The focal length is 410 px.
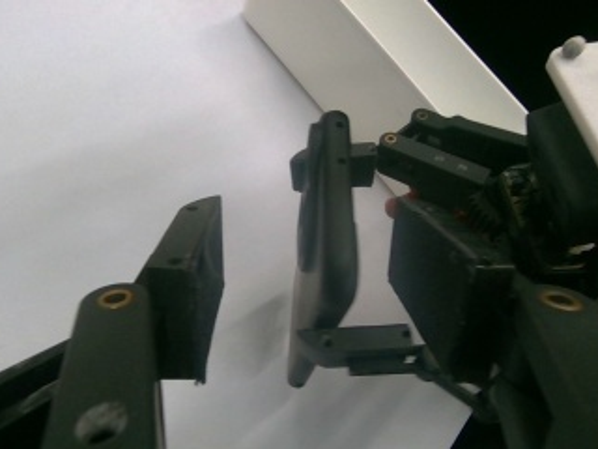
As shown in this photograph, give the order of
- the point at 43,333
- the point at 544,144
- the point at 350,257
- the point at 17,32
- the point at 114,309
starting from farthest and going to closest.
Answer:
the point at 17,32
the point at 43,333
the point at 544,144
the point at 350,257
the point at 114,309

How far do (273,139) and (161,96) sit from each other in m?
0.100

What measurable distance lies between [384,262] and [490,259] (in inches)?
11.05

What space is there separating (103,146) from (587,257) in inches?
11.26

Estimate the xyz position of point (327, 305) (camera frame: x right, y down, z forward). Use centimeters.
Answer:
(0.9, 2.6, 12.9)

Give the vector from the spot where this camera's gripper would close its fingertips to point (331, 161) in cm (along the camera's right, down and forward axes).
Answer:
(1.0, -2.4, 3.1)

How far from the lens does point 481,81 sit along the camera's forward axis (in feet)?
1.193

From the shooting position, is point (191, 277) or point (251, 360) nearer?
point (191, 277)

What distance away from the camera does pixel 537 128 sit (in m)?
0.149

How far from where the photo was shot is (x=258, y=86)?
369 mm

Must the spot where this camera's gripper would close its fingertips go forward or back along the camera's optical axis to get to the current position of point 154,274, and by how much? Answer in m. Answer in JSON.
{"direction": "back", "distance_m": 0.037}

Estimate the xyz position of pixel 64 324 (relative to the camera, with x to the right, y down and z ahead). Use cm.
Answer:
(-14.1, 6.0, 23.2)

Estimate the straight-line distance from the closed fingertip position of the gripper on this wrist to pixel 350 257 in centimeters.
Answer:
2.0

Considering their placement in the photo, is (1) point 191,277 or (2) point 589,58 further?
(2) point 589,58

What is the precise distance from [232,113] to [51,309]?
0.207 meters

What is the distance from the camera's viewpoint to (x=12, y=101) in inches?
10.53

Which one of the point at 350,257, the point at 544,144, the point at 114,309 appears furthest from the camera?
the point at 544,144

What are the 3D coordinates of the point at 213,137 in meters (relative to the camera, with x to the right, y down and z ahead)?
(-0.070, -0.071, 0.329)

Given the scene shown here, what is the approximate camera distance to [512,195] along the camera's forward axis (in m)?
0.164

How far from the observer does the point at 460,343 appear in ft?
0.277

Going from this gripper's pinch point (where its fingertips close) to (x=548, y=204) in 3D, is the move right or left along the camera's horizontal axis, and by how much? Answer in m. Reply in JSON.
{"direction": "right", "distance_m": 0.089}

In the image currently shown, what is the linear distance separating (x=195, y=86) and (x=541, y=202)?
0.277m

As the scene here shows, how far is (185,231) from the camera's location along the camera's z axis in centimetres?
9.0

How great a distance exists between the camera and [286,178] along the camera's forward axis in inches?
13.52

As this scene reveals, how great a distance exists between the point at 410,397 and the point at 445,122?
0.711 feet

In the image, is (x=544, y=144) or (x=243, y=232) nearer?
(x=544, y=144)

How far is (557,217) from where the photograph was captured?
14.8 cm
